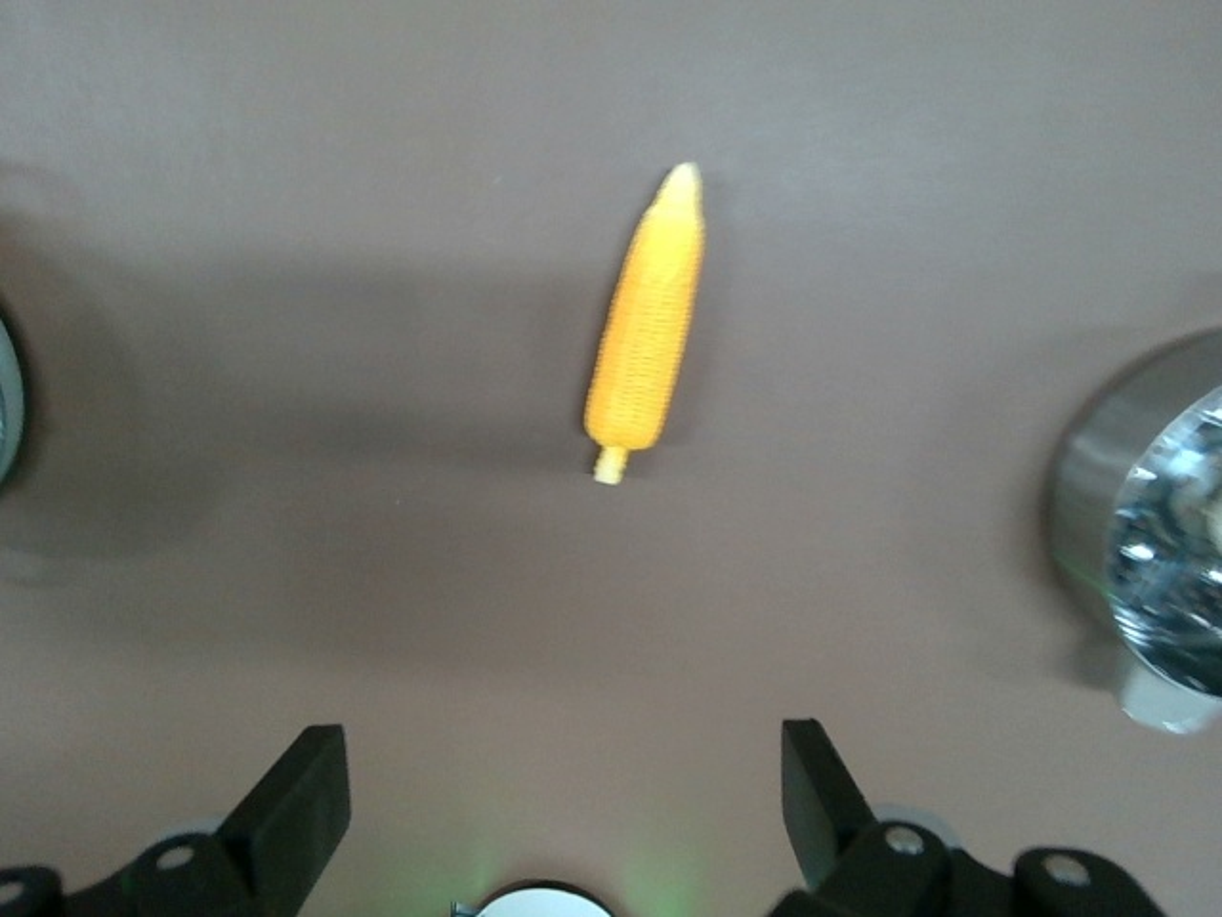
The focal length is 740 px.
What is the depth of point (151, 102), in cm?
47.3
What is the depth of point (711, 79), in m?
0.450
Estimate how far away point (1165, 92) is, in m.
0.437
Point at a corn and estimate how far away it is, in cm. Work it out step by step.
Position in the image: (655, 295)
Endpoints: (608, 482), (687, 165)
Apparent span = √((687 − 608)² + (482 − 165)²) = 327 px
True span ≈ 21.2 cm
Depth = focal length × true span / apparent span = 740 × 21.2 / 327 = 48.0 cm
